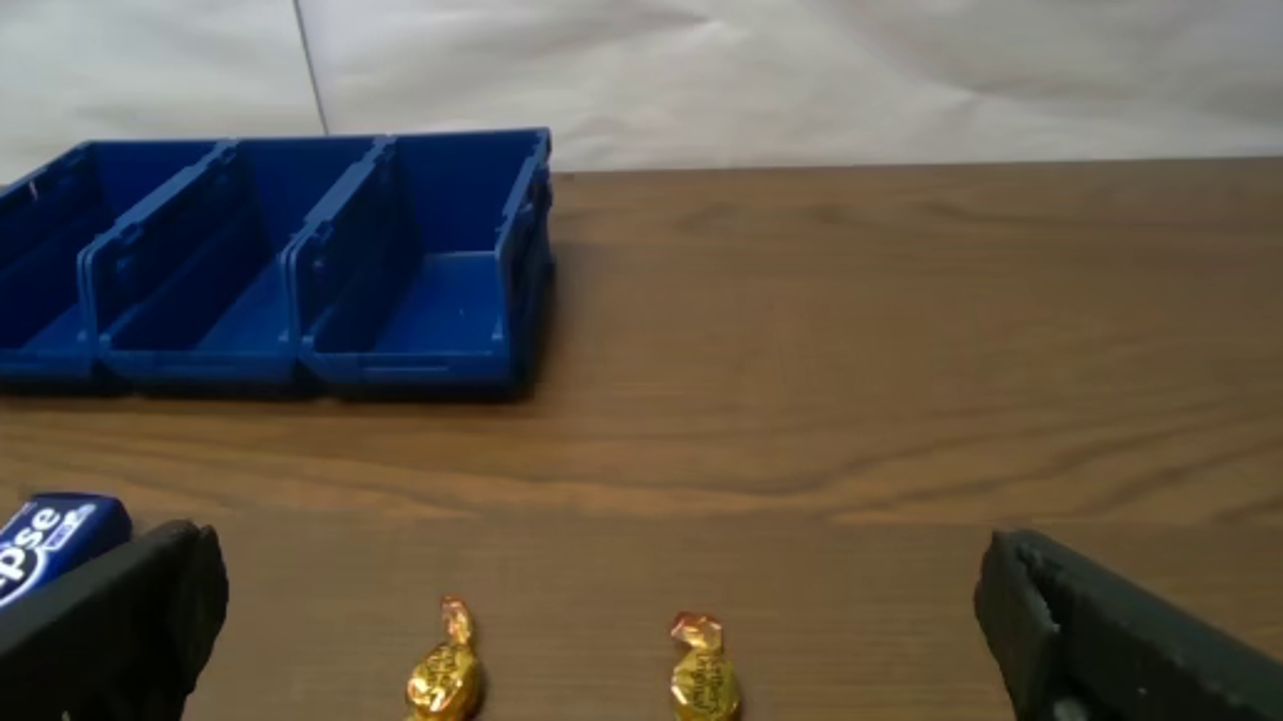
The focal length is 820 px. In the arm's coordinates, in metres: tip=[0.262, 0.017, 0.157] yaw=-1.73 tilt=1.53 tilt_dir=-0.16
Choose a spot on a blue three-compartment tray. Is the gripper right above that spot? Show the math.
Blue three-compartment tray: pixel (227, 262)
Going straight down, the gripper lands: below the image
Error right in the image ≈ -0.237 m
Error up in the image ≈ 0.337 m
Image right, in the arm's axes = (cos(yaw), sin(yaw)) = (cos(-1.73), sin(-1.73)) = (-0.159, -0.987)
Image up, in the arm's axes = (-sin(yaw), cos(yaw)) = (0.987, -0.159)
Move = error right * image right + error up * image up = -0.237 * (-0.159, -0.987) + 0.337 * (0.987, -0.159) = (0.370, 0.180) m
Goal = tip + move = (0.262, 0.017) + (0.370, 0.180) = (0.632, 0.197) m
Distance to move = sqrt(0.370^2 + 0.180^2) = 0.411 m
Lined up (within 0.02 m)? 0.411 >= 0.02, so no
